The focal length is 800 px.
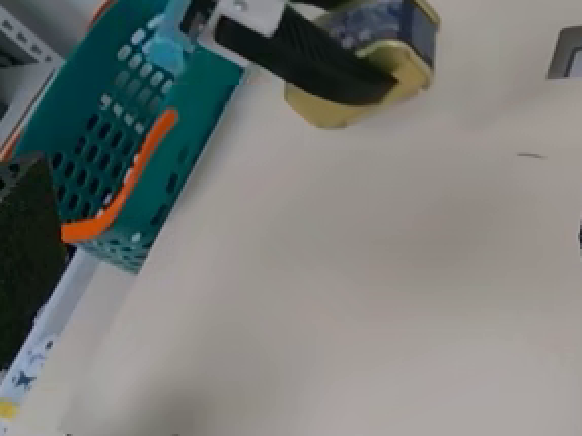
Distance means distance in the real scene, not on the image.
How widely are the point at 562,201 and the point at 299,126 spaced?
293 millimetres

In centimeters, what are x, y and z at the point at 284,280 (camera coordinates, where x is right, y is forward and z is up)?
(-0.3, 64.5, -5.0)

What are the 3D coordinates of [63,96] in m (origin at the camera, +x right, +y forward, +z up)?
(-0.269, 0.976, 0.146)

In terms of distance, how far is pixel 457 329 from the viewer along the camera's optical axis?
1.708 feet

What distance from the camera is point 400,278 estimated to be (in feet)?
1.877

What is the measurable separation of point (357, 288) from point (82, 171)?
50.6cm

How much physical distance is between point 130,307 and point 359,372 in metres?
0.280

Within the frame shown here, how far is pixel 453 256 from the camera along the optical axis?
1.814ft

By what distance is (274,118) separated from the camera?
77.3 cm

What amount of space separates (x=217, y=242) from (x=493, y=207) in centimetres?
27.1

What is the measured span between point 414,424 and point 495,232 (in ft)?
0.462

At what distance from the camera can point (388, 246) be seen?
0.596 meters

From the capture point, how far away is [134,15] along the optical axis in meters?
1.039

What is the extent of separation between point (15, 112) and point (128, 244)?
68.0 centimetres

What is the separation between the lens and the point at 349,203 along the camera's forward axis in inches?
25.41

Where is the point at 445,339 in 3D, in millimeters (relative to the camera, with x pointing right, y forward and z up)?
(102, 522, -80)

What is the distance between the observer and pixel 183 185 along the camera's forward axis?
2.656 ft

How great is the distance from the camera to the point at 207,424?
0.613 meters
